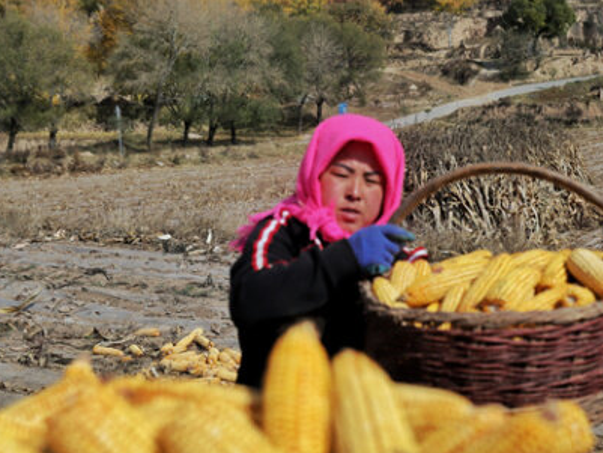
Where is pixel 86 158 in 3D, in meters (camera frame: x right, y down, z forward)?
(-9.06, -2.83, 34.82)

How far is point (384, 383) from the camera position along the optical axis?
176 centimetres

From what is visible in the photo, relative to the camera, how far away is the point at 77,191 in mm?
25497

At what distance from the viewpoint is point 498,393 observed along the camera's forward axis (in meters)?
2.23

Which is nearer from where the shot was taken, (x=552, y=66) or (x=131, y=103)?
(x=131, y=103)

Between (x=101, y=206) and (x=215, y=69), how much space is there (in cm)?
2356

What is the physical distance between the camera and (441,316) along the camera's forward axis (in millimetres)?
2207

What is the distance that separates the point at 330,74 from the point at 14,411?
50.8m

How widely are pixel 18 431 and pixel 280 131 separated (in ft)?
160

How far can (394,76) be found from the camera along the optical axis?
68778mm

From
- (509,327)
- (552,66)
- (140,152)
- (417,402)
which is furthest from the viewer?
(552,66)

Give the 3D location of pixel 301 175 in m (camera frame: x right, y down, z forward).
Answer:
(0.00, -0.20, 3.12)

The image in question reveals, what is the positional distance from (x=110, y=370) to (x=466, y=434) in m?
6.04

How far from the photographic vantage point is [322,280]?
2598mm

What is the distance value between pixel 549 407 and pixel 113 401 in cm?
96

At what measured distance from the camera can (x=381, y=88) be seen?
2496 inches

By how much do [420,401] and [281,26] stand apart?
51124mm

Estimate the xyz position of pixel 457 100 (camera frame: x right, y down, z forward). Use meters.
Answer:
(11.90, -9.61, 59.18)

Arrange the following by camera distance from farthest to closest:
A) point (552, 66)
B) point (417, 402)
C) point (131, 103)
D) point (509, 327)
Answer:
point (552, 66)
point (131, 103)
point (509, 327)
point (417, 402)

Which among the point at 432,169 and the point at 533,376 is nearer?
the point at 533,376

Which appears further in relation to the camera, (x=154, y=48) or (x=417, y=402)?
(x=154, y=48)

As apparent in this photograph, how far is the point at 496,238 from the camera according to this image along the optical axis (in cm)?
1213

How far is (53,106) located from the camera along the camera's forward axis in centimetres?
3888
